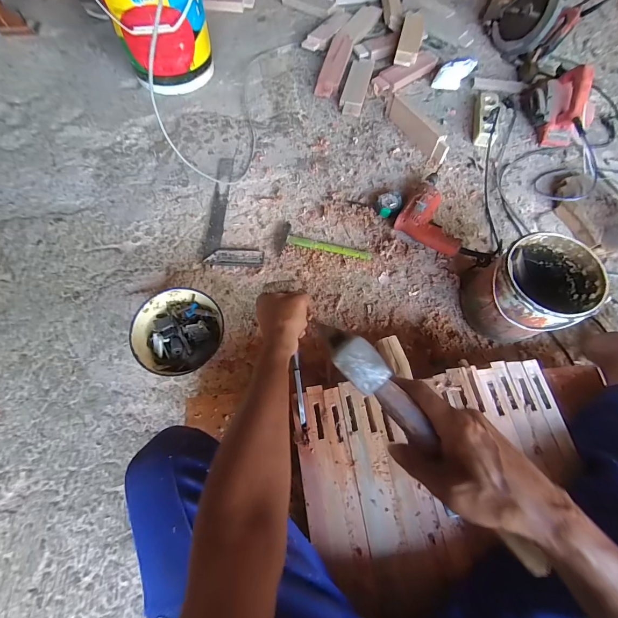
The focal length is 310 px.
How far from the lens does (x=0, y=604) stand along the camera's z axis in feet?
1.643

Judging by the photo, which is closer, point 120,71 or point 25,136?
point 25,136

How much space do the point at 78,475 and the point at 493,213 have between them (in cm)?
114.9

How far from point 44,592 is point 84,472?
18.0 cm

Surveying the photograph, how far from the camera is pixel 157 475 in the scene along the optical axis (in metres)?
0.353

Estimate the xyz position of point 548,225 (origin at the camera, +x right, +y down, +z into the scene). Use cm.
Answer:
(64.0, -22.4, 85.6)

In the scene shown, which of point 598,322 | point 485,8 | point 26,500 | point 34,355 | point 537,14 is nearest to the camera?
point 26,500

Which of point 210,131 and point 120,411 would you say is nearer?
point 120,411

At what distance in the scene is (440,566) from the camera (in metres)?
0.449

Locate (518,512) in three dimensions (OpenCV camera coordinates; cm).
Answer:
(15.1, 14.7, 23.2)

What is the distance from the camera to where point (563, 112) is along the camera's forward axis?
0.893 metres

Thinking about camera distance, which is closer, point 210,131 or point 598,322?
point 598,322

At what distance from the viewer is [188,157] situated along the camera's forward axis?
2.981ft

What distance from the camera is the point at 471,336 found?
0.743m

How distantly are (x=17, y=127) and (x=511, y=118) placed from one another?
1.562m

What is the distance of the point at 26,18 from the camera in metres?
1.097

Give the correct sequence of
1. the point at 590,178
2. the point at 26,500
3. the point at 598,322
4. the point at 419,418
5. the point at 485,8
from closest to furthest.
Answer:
the point at 419,418, the point at 26,500, the point at 598,322, the point at 590,178, the point at 485,8

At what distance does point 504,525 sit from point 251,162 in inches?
37.05

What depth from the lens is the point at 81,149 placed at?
35.97 inches

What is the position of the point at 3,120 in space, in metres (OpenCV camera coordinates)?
(-0.985, -0.606, 0.952)

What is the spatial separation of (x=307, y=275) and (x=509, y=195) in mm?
624

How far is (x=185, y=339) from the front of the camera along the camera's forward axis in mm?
651

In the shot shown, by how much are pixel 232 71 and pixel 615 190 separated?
124.4cm
